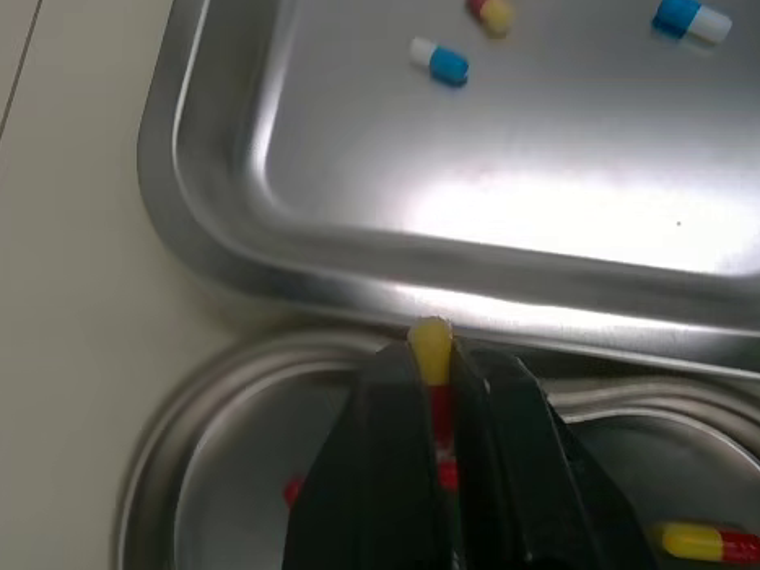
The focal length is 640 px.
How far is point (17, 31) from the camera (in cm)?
21.5
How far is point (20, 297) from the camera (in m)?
0.191
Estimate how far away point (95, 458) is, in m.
0.175
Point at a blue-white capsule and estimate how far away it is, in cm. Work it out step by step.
Location: (681, 15)
Opposite edges: (660, 8), (724, 35)
Size in the image = sqrt((724 - 660)**2 + (35 - 8)**2) = 69 px
Actual size ~ 2.0 cm
Depth = focal length * actual size / size in the image = 640 * 2.0 / 69 = 18.6 cm
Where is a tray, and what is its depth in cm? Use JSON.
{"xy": [630, 194], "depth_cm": 17.8}
